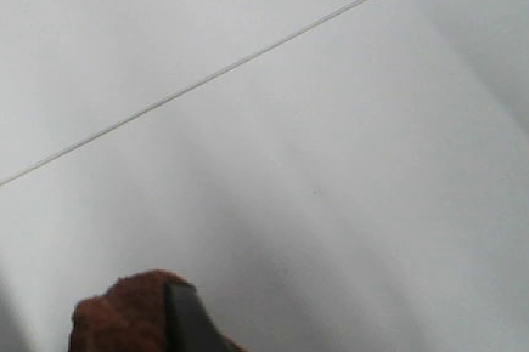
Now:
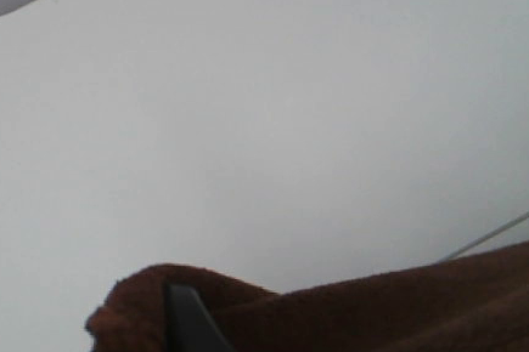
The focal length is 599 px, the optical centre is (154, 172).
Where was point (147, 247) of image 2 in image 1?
[27, 20]
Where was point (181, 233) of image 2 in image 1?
[60, 8]
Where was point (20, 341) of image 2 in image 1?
out of view
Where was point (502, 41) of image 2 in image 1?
out of view
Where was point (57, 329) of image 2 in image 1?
out of view
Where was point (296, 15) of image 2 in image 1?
out of view
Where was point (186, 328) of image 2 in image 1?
on the gripper
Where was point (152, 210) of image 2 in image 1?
out of view
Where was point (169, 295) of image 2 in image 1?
on the gripper
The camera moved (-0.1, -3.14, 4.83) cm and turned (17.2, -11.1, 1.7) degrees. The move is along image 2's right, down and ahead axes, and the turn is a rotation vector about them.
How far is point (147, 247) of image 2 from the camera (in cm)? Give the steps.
Match in image 1: (27, 20)
Lens distortion: small
With the camera's turn undone = (27, 20) rotated by (-17.2, 11.1, -1.7) degrees = (146, 207)
Shift in y = 207 − 247 = -40 px
Pixels from centre = 207 − 172 = 35 px
Depth = (focal length × move down − pixels from centre × move ahead) / shift = (599 × (-3.14) − 35 × 4.83) / (-40) = (-1880.86 − 169.05) / (-40) = -2049.91 / (-40) = 51.2 cm
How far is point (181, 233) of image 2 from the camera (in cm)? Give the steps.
Match in image 1: (60, 8)
Lens distortion: small
With the camera's turn undone = (60, 8) rotated by (-17.2, 11.1, -1.7) degrees = (177, 194)
Shift in y = 194 − 233 = -39 px
Pixels from centre = 194 − 172 = 22 px
Depth = (focal length × move down − pixels from centre × move ahead) / shift = (599 × (-3.14) − 22 × 4.83) / (-39) = (-1880.86 − 106.26) / (-39) = -1987.12 / (-39) = 51.0 cm
